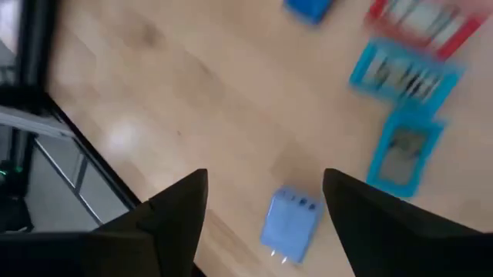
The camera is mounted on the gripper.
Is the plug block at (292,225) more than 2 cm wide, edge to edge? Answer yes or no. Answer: yes
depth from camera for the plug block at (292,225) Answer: Somewhere near 22.3 cm.
